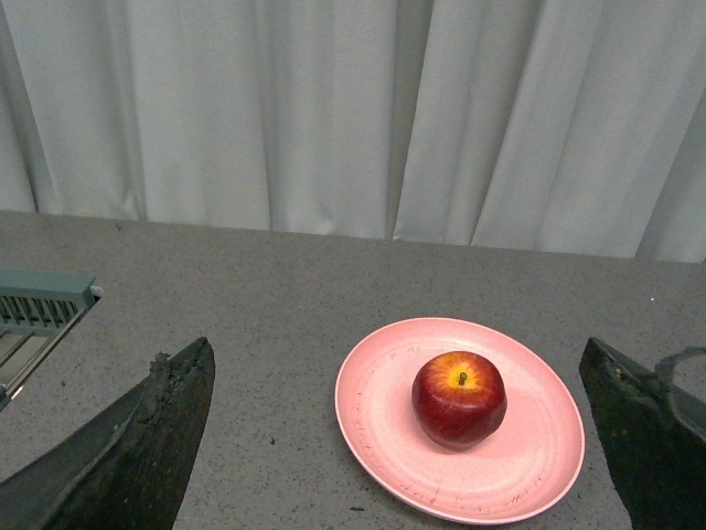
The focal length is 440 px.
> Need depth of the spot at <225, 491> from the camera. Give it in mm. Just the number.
358
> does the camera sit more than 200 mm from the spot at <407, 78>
Yes.
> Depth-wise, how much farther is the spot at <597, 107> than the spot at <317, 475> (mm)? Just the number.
219
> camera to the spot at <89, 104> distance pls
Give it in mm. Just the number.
638
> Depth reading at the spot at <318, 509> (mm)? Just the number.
350
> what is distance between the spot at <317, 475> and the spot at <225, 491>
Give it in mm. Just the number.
76
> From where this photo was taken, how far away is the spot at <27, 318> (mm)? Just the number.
598
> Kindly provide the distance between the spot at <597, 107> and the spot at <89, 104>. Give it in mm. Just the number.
719
